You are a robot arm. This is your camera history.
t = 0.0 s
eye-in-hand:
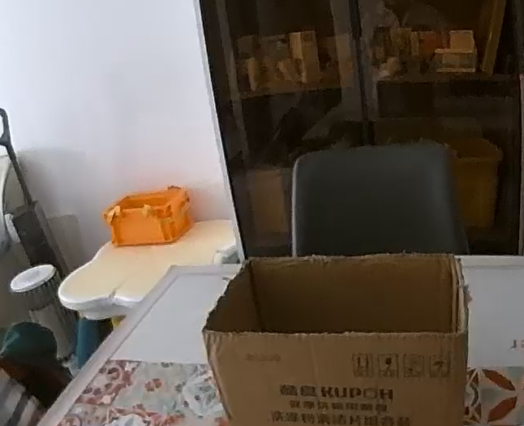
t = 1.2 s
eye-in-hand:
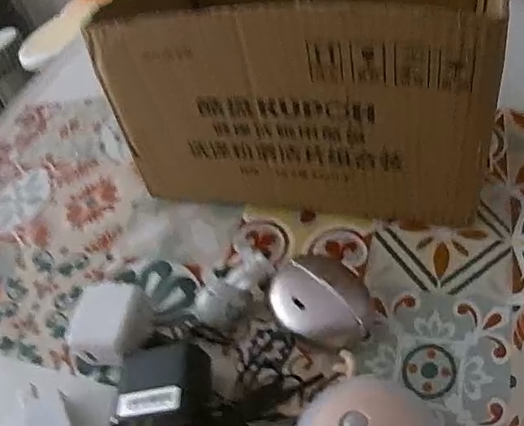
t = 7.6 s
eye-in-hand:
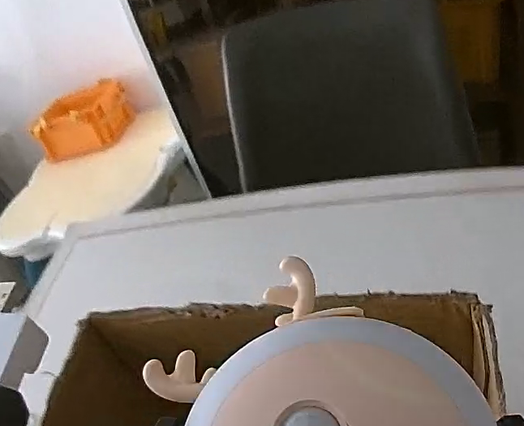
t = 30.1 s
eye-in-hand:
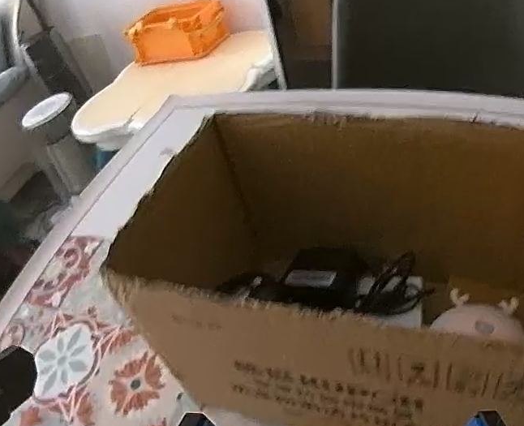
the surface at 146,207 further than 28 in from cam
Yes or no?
No
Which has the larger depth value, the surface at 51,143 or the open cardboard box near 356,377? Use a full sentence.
Depth comparison of the surface at 51,143 and the open cardboard box near 356,377: the farther is the surface at 51,143.
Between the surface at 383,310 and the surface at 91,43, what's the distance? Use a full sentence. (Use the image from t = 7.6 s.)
Going straight from the surface at 383,310 to the surface at 91,43 covers 60.9 in.
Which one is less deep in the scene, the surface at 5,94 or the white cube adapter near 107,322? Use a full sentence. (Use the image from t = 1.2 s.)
Out of the surface at 5,94 and the white cube adapter near 107,322, closest to the camera is the white cube adapter near 107,322.
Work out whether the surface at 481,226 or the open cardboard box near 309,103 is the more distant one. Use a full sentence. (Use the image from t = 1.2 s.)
Of the surface at 481,226 and the open cardboard box near 309,103, the more distant from the viewpoint is the surface at 481,226.
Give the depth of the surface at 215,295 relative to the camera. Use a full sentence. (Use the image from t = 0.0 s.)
The surface at 215,295 appears at a camera distance of 32.8 in.
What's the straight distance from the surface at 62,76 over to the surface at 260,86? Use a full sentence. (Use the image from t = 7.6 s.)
The estimated distance from the surface at 260,86 to the surface at 62,76 is 42.4 in.
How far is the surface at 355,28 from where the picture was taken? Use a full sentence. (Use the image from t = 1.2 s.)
From where the picture was taken, the surface at 355,28 is about 8.8 in away.
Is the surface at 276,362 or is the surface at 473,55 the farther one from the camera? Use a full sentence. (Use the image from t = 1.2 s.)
Between the surface at 276,362 and the surface at 473,55, the object deeper in the scene is the surface at 276,362.
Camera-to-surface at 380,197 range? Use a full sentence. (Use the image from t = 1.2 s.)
Measured from the camera, the surface at 380,197 is 12.0 in away.
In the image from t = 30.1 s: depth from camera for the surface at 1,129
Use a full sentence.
The surface at 1,129 has a depth from the camera of 72.3 in.
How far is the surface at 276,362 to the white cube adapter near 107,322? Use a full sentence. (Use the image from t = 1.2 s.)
A string stretched from the surface at 276,362 to the white cube adapter near 107,322 would measure 4.0 in.
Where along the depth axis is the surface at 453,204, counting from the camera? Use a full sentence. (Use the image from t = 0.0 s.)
Seen from the camera, the surface at 453,204 lies at a depth of 42.7 in.
